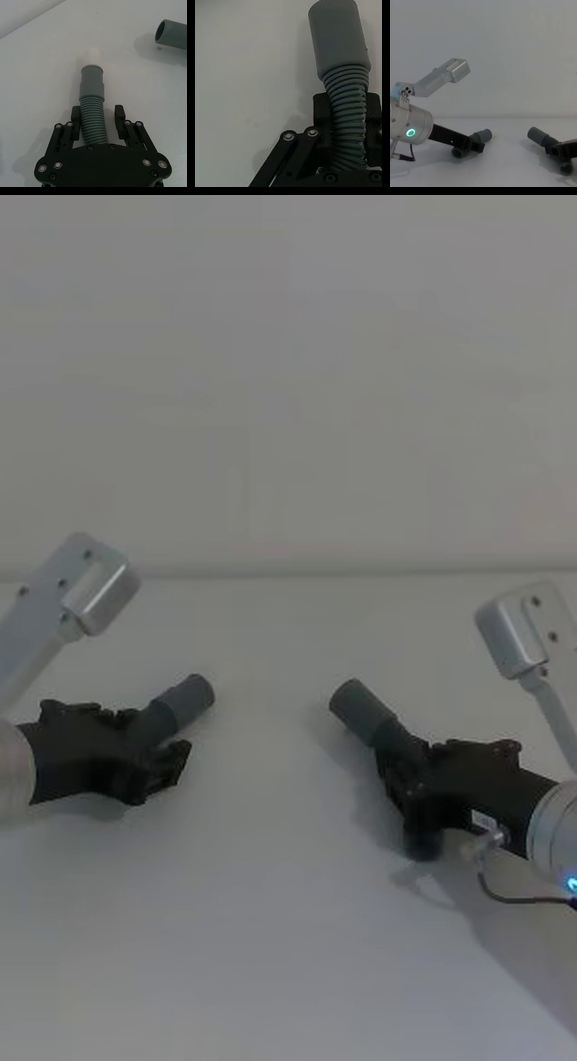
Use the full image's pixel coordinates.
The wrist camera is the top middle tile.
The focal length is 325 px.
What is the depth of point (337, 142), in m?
0.153
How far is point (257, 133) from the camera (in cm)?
15.8
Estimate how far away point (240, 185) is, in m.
0.147
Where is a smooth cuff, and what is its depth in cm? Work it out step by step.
Position in the image: (337, 31)
Opposite edges: (312, 39), (362, 31)
Size in pixels = √((362 − 312)² + (39 − 31)²) = 51 px
Actual size ≈ 2.7 cm
Distance from the camera = focal length × actual size ÷ size in pixels = 325 × 2.7 ÷ 51 = 17.2 cm
